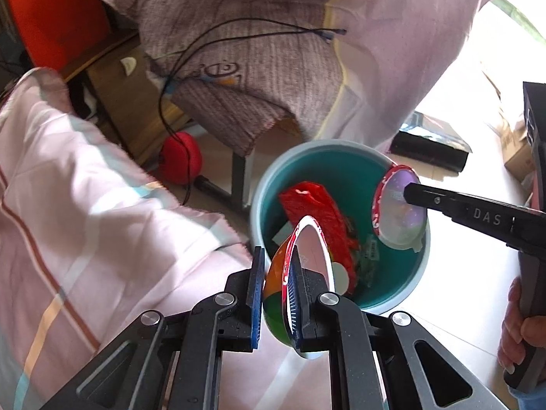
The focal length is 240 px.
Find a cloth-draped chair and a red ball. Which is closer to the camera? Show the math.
Cloth-draped chair: at (280, 40), depth ~ 34.2 cm
Red ball: at (182, 160), depth ~ 65.6 cm
Comparison: 34.2 < 65.6
Closer to the camera: cloth-draped chair
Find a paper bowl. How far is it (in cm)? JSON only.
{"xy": [315, 253], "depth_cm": 14.2}
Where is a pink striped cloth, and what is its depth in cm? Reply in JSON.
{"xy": [87, 222], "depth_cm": 15.4}
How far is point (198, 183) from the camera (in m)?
0.741
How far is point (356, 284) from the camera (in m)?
0.330
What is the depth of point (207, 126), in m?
0.373
